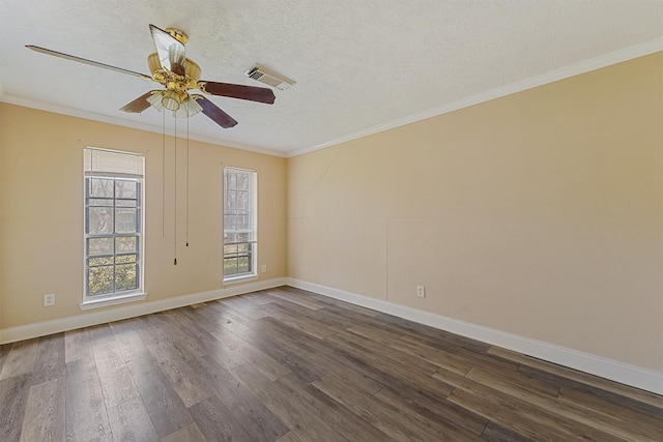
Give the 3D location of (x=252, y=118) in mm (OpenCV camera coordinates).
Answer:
(-1021, -1321, 3342)

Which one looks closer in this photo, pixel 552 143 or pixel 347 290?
pixel 552 143

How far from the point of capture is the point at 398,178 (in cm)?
346

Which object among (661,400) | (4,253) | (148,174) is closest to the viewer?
(661,400)

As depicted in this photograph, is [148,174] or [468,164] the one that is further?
[148,174]

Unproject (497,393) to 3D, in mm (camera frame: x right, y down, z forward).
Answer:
(1233, 1283, 1925)

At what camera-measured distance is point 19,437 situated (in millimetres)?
1528

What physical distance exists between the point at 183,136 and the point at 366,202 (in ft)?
9.60

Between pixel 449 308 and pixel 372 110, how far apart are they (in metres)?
2.51

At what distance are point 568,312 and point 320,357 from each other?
223 cm

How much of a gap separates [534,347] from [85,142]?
5415mm

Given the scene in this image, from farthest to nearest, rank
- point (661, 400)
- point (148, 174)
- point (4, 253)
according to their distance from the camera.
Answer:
point (148, 174) → point (4, 253) → point (661, 400)

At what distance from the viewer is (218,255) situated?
434cm

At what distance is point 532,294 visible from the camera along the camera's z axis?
2.44 meters

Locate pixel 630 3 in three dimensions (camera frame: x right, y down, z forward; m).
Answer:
(1.84, -1.34, 1.60)

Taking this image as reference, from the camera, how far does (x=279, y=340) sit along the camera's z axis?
2787 mm

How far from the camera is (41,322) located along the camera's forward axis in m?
2.90

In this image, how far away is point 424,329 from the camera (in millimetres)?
3049

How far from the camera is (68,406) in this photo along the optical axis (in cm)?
179

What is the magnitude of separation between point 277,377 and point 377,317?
1693 millimetres

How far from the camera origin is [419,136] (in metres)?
3.26

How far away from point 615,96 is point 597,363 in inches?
85.4
